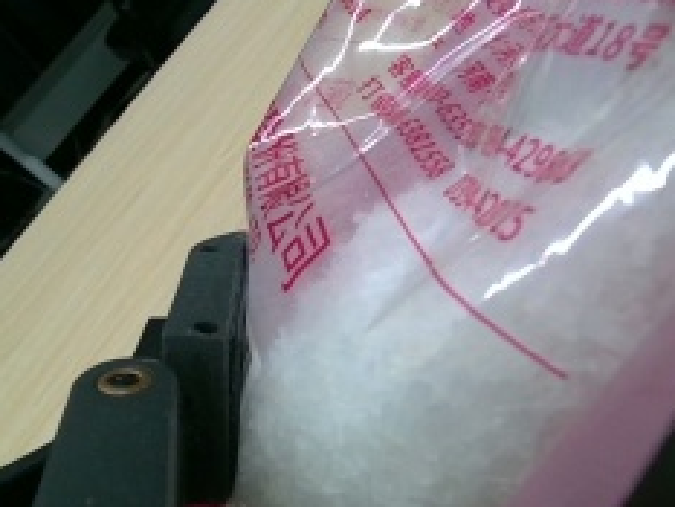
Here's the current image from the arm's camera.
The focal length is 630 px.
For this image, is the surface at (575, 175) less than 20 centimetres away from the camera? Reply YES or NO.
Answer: YES
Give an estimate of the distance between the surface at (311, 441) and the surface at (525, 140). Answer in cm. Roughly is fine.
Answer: Close to 4 centimetres.
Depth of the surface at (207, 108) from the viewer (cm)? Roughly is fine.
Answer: It's 43 centimetres away.
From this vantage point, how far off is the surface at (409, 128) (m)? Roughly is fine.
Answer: The camera is 0.09 metres from the surface at (409, 128).
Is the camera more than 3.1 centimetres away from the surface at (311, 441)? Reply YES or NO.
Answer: YES
